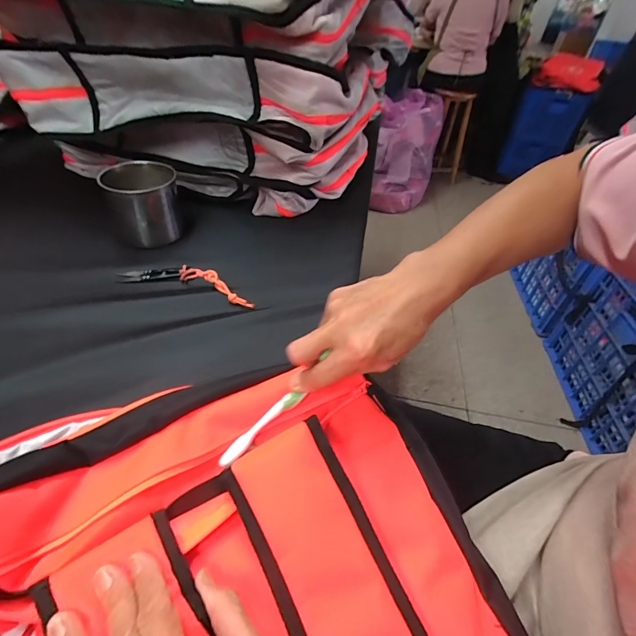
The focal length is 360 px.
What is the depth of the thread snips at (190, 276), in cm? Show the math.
Endpoints: (118, 275), (254, 304)
True span ≈ 18.8 cm
Span in the image = √((254 − 118)² + (304 − 275)²) = 139 px
Depth = focal length × true span / span in the image = 360 × 18.8 / 139 = 48.7 cm
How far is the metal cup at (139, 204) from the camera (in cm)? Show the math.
Endpoints: (139, 160), (139, 248)
True span ≈ 13.2 cm
Span in the image = 248 − 160 = 88 px
Depth = focal length × true span / span in the image = 360 × 13.2 / 88 = 54.0 cm
